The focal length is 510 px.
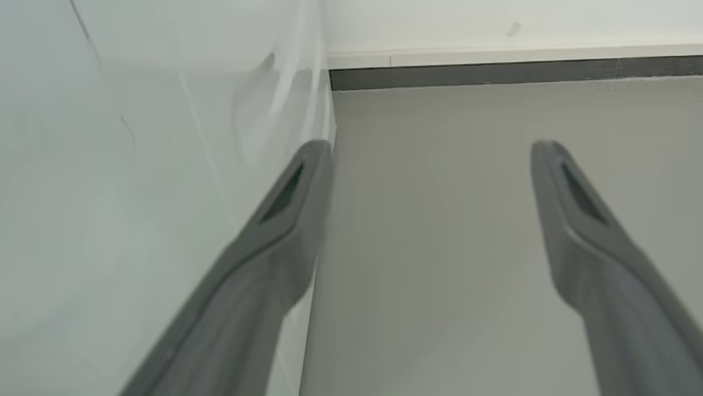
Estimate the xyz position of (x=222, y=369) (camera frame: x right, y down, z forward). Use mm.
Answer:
(-16, 21, 70)

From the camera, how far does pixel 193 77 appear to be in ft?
0.901

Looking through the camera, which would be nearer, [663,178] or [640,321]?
[640,321]

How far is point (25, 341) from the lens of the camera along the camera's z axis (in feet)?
1.079

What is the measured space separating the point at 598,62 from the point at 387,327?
0.602 metres

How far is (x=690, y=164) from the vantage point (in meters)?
0.691

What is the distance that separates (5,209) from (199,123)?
0.091 m

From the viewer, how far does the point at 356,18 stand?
0.818 meters

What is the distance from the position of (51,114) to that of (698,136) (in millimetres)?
849

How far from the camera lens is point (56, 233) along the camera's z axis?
255 millimetres

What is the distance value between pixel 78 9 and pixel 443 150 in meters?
0.642

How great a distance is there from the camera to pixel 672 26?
2.518ft

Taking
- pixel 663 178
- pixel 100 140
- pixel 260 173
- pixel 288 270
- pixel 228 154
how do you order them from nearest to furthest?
pixel 288 270
pixel 100 140
pixel 228 154
pixel 260 173
pixel 663 178

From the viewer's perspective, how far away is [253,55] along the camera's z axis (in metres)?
0.380

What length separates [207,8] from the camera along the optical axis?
11.52 inches

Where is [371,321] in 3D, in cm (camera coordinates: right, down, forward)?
(2.4, 13.5, 58.5)

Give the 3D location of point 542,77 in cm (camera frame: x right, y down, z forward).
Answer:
(34.4, -21.7, 86.0)

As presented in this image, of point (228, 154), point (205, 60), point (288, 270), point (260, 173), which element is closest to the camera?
point (288, 270)

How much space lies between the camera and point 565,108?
0.815m

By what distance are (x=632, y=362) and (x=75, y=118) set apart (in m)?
0.205

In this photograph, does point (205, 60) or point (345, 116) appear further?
point (345, 116)

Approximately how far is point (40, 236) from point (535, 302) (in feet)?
1.585

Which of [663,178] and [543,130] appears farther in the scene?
[543,130]
